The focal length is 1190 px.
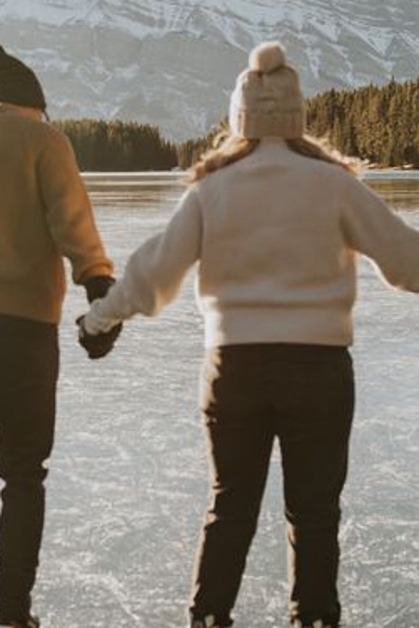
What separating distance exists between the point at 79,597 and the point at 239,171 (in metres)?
1.96

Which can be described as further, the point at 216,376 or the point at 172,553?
the point at 172,553

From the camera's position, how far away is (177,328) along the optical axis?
40.0 ft

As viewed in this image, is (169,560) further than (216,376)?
Yes

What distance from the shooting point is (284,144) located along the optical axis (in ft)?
11.5

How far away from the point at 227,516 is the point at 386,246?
941 millimetres

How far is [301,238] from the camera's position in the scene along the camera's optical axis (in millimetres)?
3450

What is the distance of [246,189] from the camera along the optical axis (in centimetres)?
343

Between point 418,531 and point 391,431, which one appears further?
point 391,431

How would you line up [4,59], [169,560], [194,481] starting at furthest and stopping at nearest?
1. [194,481]
2. [169,560]
3. [4,59]

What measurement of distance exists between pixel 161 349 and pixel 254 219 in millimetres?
7324

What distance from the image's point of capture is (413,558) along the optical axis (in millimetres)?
4974

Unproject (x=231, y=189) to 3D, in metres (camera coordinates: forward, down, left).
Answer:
(3.44, -0.36, -0.06)

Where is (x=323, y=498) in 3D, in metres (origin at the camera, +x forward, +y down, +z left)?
(3.58, 0.55, -0.34)

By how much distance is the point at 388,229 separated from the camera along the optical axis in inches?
138

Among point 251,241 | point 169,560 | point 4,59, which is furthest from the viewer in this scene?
point 169,560

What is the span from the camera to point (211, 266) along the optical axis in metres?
3.52

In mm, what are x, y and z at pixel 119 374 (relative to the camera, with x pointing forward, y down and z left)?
(9355, 479, 709)

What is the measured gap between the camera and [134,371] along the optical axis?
9509 millimetres

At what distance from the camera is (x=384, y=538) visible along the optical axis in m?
5.24

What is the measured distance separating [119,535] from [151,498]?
23.1 inches

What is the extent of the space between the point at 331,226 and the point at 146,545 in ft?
7.11

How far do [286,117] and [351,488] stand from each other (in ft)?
9.78
